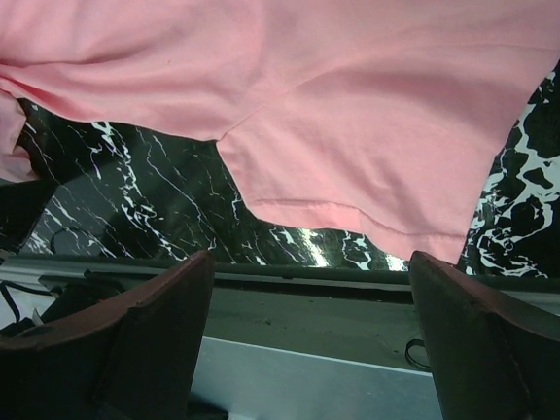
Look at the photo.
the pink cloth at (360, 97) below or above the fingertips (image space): Above.
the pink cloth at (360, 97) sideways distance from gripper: Right 0.028 m.
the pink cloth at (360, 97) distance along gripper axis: 0.109 m.
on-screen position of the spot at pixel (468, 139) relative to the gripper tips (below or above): Above.
